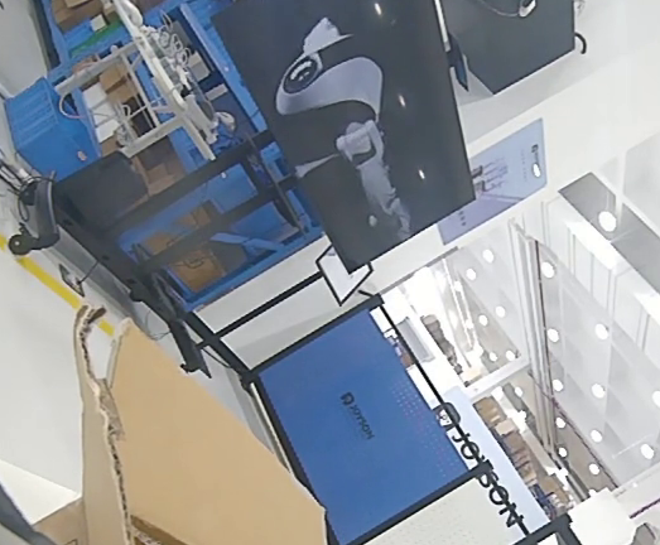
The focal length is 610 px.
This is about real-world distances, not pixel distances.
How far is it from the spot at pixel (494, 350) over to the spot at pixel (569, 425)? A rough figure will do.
Looks like 1.24 meters.

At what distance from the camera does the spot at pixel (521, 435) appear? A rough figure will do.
Depth: 6.32 meters.

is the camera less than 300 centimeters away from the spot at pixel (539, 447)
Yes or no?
no

